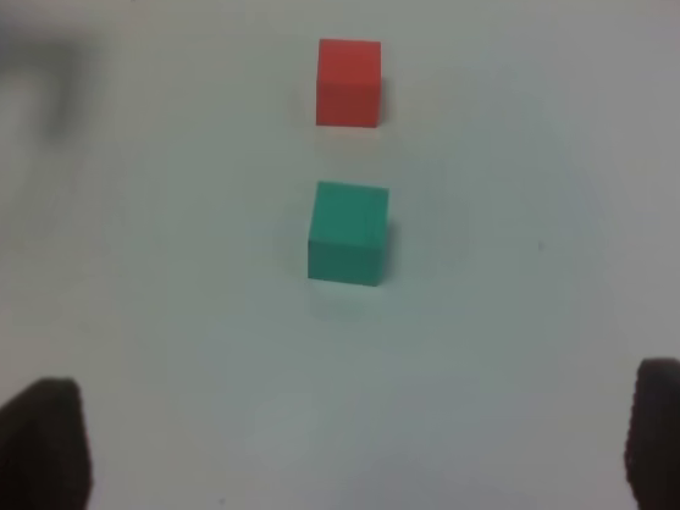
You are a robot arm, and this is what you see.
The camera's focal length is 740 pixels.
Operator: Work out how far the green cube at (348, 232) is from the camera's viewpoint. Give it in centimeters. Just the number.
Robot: 38.7
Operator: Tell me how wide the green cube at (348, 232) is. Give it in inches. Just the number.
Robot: 1.6
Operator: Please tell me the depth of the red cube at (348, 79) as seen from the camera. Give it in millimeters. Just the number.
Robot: 462
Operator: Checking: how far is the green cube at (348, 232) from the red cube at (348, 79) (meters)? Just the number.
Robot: 0.120
